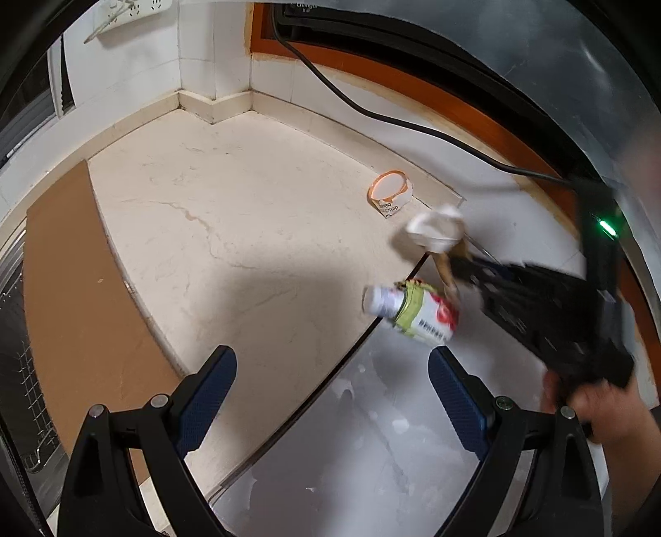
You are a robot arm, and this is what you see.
Input: Find the real distance, not the image one, between the spot at (217, 208) and the spot at (152, 392).
[A] 0.281 metres
[B] 0.133 metres
[C] 0.193 metres
Output: C
Input: Give me the depth of the spot at (211, 129).
[A] 0.333 metres
[B] 0.526 metres
Output: A
Input: Find the depth of the spot at (528, 259).
[A] 0.244 metres
[B] 0.354 metres
Output: A
Input: Range to the spot at (236, 198)?
[A] 0.260 metres
[B] 0.139 metres
Output: A
Input: Please estimate how far the spot at (211, 129) lies from the spot at (431, 271).
[A] 0.987 metres
[B] 0.247 metres
[C] 0.622 metres
[D] 0.392 metres
Output: D
